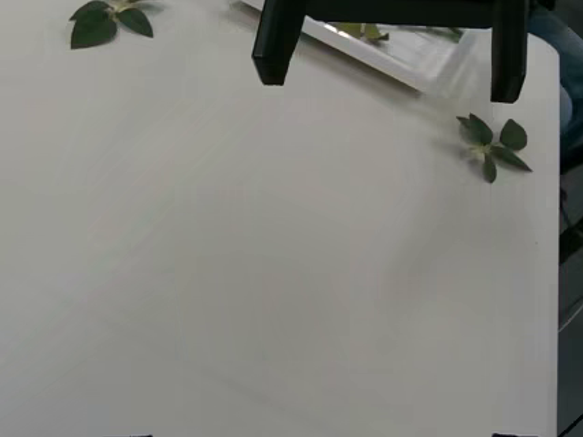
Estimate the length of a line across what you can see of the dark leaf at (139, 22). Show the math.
Physical size: about 4.9 cm
Endpoints: (121, 10), (152, 31)
Apparent size = sqrt((152 - 121)^2 + (31 - 10)^2) = 37 px
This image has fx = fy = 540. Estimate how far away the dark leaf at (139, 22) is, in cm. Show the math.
Depth = focal length * physical size / apparent size = 540 * 4.9 / 37 = 71.5 cm
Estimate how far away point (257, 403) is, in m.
0.38
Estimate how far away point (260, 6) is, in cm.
74.3
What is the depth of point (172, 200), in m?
0.49
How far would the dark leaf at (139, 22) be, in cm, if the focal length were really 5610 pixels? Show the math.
Depth = focal length * physical size / apparent size = 5610 * 4.9 / 37 = 742.9 cm
